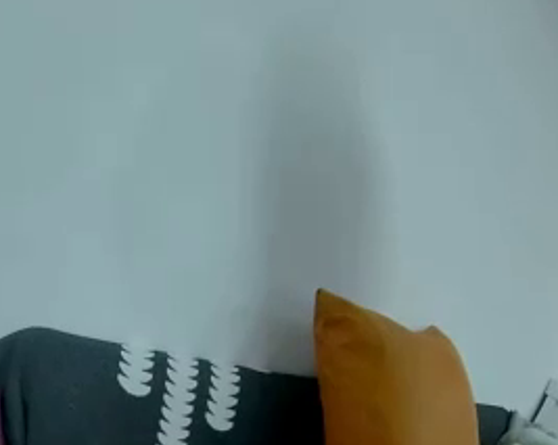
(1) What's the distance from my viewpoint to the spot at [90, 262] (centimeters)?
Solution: 34.9 centimeters
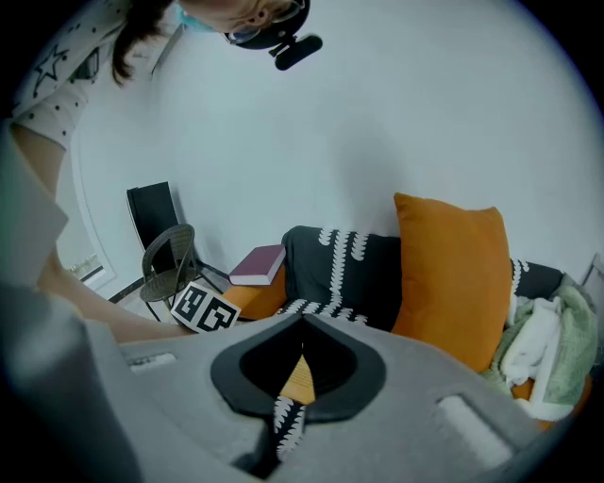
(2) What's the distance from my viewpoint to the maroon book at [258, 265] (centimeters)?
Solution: 47.3 centimeters
